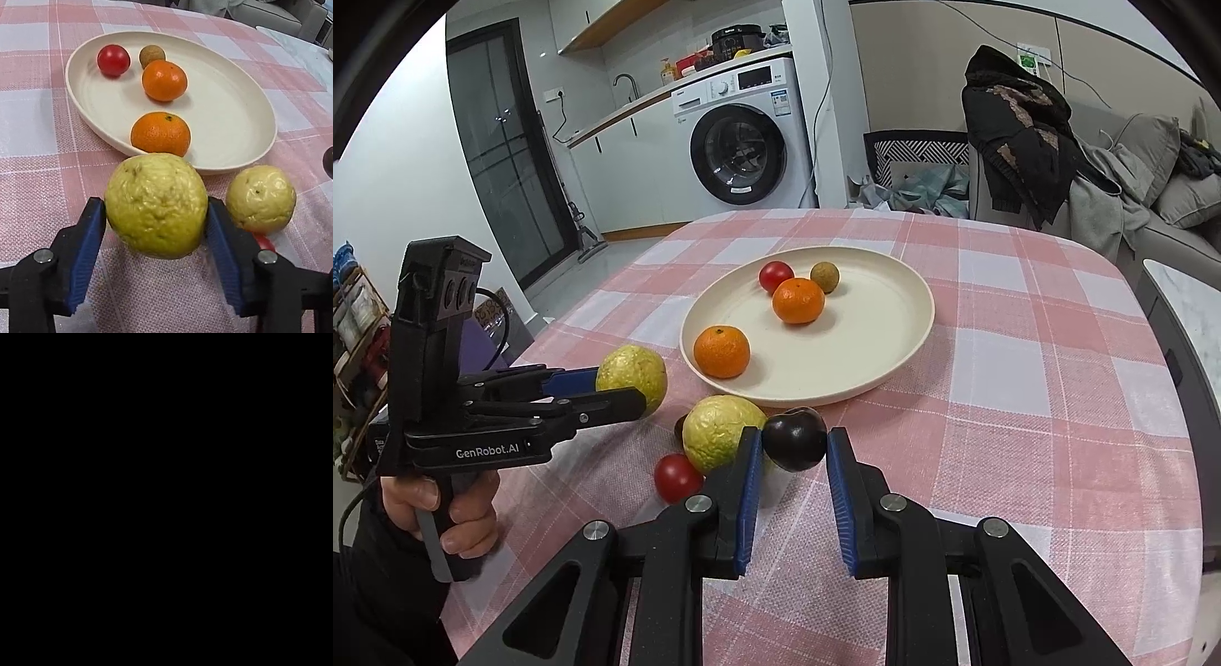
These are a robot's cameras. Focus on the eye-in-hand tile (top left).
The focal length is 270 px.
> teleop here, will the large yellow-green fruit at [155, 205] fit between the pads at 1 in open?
no
